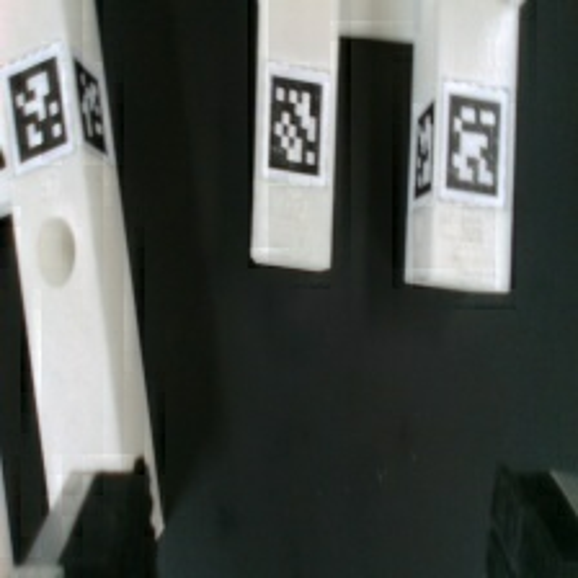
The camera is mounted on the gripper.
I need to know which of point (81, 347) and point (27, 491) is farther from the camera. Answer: point (27, 491)
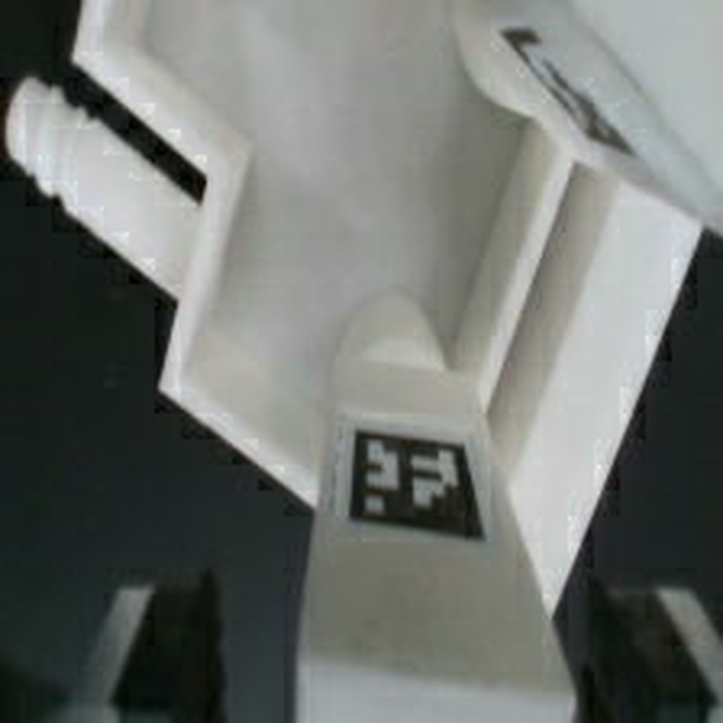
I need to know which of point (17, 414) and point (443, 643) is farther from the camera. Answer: point (17, 414)
